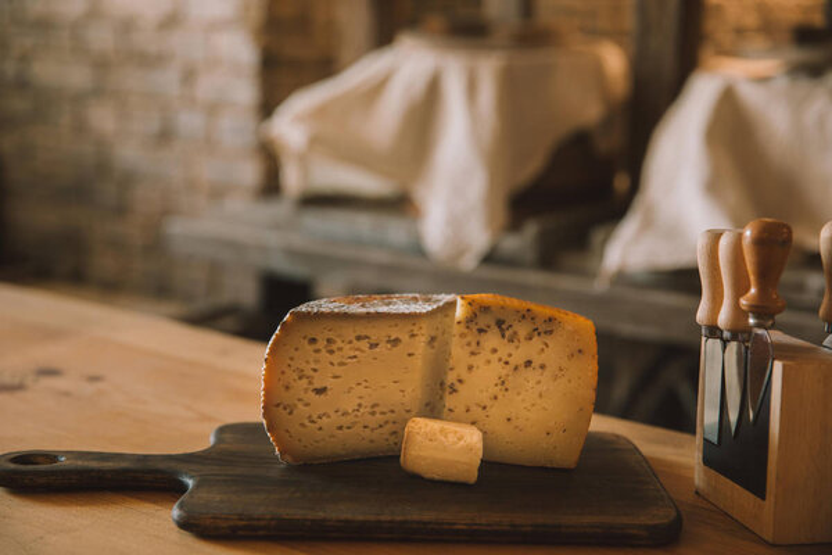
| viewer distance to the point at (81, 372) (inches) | 42.9 |
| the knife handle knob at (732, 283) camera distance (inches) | 31.8 |
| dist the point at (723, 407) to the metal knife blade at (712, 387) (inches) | 0.5 |
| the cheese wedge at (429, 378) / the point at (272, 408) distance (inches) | 3.9 |
